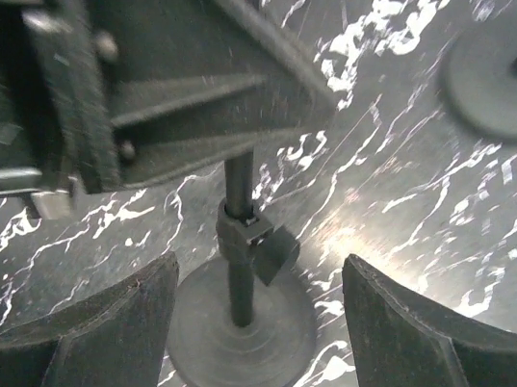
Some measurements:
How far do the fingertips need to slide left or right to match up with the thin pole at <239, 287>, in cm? Something like 1.2 centimetres left.
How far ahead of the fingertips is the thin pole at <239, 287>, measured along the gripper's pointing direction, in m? The thin pole at <239, 287>: 0.030 metres.
